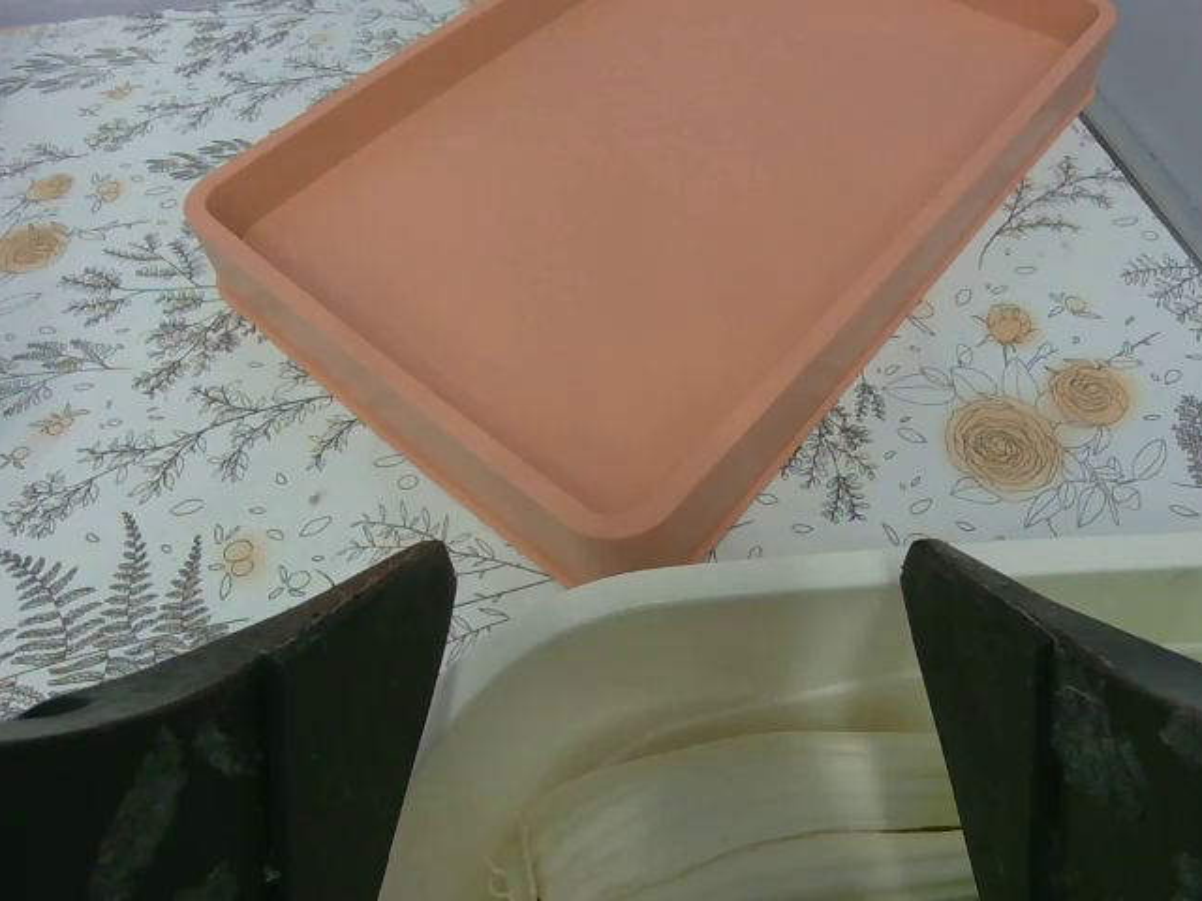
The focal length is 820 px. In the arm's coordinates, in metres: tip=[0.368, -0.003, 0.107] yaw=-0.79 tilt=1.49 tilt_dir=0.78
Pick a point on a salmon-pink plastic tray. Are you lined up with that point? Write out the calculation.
Salmon-pink plastic tray: pixel (586, 243)
Spot straight below the gripper: (678, 595)
Gap right in the picture ≈ -0.038 m
Gap up in the picture ≈ 0.175 m
Picture right, in the arm's axes = (cos(yaw), sin(yaw)) = (cos(-0.79), sin(-0.79)) = (0.704, -0.710)
Picture up, in the arm's axes = (-sin(yaw), cos(yaw)) = (0.710, 0.704)
Move = gap right * picture right + gap up * picture up = -0.038 * (0.704, -0.710) + 0.175 * (0.710, 0.704) = (0.097, 0.150) m
Target = tip + move = (0.368, -0.003) + (0.097, 0.150) = (0.465, 0.147) m
Distance to move = sqrt(0.097^2 + 0.150^2) = 0.179 m
Lined up (within 0.02 m)? 0.179 >= 0.02, so no
